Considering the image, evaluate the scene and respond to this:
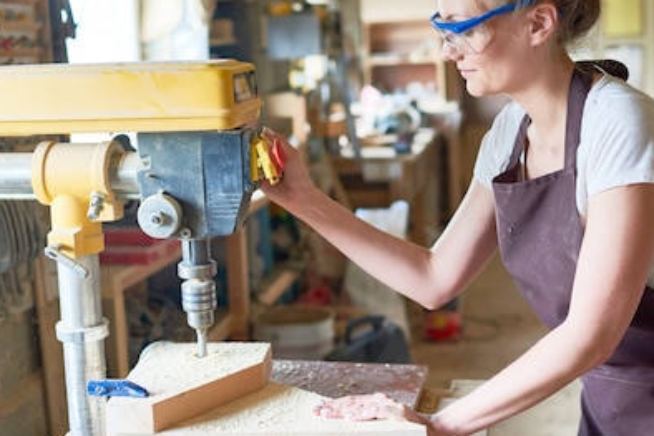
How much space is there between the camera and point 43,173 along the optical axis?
1366 millimetres

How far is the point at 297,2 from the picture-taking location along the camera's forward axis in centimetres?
561

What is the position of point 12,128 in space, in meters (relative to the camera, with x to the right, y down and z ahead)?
(-0.40, -0.11, 1.34)

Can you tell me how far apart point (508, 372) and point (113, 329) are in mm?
1747

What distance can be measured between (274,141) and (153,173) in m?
0.17

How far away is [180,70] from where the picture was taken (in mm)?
1280

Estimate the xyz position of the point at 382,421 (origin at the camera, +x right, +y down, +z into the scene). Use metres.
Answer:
(0.07, 0.26, 1.34)

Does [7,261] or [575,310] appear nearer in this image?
[575,310]

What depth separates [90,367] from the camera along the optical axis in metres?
1.43

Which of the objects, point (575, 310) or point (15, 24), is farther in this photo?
point (15, 24)

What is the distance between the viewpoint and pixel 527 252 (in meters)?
1.62

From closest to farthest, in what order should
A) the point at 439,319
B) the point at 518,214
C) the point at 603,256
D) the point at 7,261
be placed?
1. the point at 603,256
2. the point at 518,214
3. the point at 7,261
4. the point at 439,319

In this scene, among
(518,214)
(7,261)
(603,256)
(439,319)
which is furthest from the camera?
(439,319)

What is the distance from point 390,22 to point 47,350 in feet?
19.2

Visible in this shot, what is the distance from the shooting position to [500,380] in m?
1.36

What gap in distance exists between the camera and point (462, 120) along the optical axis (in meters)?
8.44

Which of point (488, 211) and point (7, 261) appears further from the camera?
point (7, 261)

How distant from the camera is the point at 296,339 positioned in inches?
163

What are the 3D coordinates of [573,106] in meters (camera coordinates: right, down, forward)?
(0.35, -0.16, 1.53)

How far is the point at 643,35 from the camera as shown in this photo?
861 centimetres

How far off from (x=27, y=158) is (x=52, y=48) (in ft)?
4.39

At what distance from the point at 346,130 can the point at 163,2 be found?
2.34m

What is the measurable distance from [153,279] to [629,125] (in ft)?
8.27
